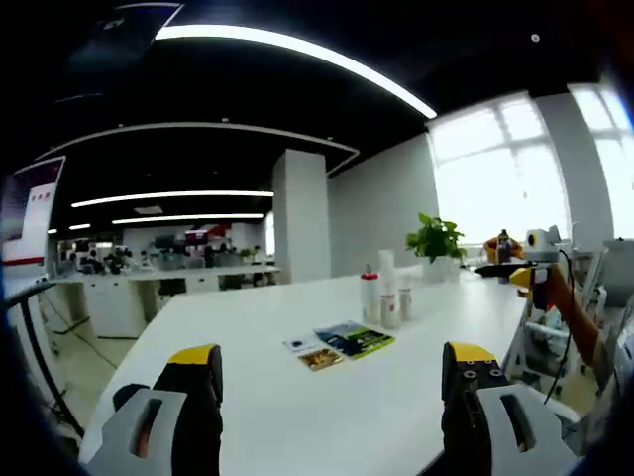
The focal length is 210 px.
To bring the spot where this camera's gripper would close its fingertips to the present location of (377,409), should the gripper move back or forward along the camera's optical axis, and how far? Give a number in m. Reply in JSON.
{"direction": "forward", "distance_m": 0.077}

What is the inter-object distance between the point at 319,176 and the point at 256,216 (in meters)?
2.752

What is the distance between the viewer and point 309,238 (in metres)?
3.111

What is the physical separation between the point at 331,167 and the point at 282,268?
7.329 ft

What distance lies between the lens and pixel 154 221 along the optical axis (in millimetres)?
4118

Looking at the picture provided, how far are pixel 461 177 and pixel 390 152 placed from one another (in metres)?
1.256

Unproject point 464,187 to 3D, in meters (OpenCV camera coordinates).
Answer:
(1.653, -0.760, 2.070)

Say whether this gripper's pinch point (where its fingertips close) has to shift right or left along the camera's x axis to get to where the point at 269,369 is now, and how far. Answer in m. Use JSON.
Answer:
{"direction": "left", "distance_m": 0.096}

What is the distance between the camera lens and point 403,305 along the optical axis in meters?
0.509

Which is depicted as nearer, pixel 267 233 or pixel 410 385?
pixel 410 385

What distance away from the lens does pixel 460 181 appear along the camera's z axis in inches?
82.84

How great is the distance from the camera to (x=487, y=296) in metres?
0.594

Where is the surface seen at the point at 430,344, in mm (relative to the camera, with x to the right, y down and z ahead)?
(204, 186, 352)

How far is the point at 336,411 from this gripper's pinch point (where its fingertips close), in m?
0.170

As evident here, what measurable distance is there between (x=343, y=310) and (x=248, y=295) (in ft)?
1.727

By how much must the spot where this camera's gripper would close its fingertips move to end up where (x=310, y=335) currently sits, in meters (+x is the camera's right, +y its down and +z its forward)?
(-0.037, 0.147, 0.337)

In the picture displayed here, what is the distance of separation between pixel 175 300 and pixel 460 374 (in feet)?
3.469

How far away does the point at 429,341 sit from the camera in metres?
0.365

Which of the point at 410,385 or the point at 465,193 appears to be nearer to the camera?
the point at 410,385

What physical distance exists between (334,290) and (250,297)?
0.395 m

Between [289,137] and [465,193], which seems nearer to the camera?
[465,193]

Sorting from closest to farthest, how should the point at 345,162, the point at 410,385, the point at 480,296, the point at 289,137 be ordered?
the point at 410,385
the point at 480,296
the point at 289,137
the point at 345,162

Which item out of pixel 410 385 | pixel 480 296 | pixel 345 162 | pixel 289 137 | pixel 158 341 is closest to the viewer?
pixel 410 385

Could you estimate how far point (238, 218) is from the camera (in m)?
5.189

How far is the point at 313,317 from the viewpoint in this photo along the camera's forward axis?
59.4cm

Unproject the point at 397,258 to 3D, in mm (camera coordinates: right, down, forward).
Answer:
(1023, 109, 2943)

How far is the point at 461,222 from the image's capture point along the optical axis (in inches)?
84.59
